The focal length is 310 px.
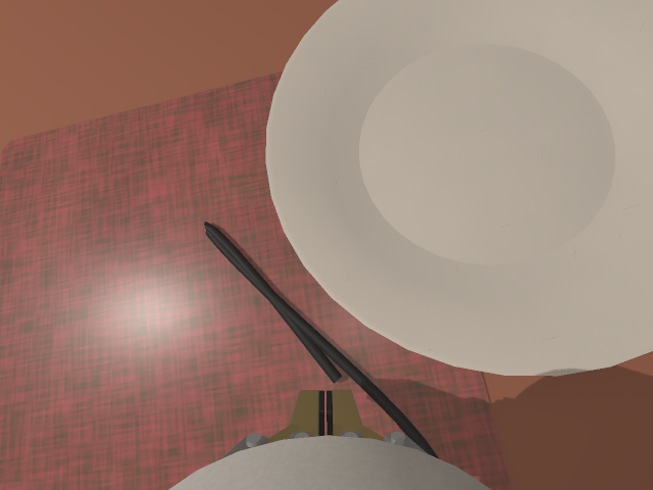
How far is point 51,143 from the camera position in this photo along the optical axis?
223 mm

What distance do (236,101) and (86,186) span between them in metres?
0.12

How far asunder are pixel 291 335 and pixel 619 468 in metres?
0.16

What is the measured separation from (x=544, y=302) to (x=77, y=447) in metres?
0.26

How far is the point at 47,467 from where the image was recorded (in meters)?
0.17

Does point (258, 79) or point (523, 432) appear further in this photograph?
point (258, 79)

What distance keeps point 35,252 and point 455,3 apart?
1.010ft

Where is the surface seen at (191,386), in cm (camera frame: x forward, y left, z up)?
(17.3, 7.5, -7.8)

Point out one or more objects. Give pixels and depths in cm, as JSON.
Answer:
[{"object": "plate", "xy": [475, 176], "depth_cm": 17.3}]

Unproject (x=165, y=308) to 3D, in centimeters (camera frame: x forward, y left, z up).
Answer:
(18.5, 9.5, -3.8)

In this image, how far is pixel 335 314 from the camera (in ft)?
0.56

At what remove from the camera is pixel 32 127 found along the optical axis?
9.08 inches

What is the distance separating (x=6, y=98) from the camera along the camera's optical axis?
240 millimetres

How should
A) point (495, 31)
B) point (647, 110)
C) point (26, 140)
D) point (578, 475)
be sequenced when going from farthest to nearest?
point (26, 140) > point (495, 31) > point (647, 110) > point (578, 475)

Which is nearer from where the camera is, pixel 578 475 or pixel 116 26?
pixel 578 475

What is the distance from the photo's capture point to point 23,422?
18.2 centimetres

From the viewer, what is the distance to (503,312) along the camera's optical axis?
0.15 metres

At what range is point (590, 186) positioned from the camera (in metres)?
0.16
